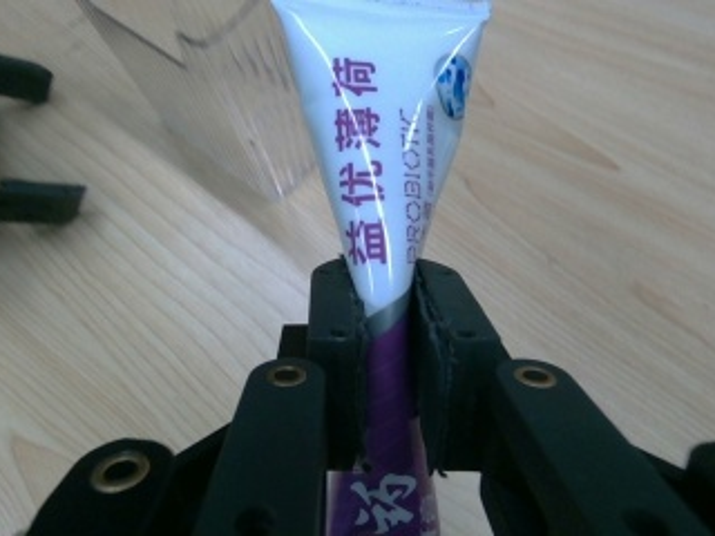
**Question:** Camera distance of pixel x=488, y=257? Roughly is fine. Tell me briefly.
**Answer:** About 24cm.

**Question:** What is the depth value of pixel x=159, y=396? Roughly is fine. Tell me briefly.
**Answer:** Maybe 22cm.

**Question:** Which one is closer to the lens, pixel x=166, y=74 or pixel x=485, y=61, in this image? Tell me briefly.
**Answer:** Pixel x=166, y=74, by the look of it.

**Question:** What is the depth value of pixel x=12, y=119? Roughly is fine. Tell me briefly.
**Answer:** Looks like 30cm.

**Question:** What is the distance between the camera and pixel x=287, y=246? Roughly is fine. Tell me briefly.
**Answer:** Close to 25cm.

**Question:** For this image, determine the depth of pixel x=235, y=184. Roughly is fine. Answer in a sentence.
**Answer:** That's 27cm.

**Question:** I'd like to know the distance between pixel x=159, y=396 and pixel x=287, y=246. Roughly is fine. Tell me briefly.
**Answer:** About 9cm apart.

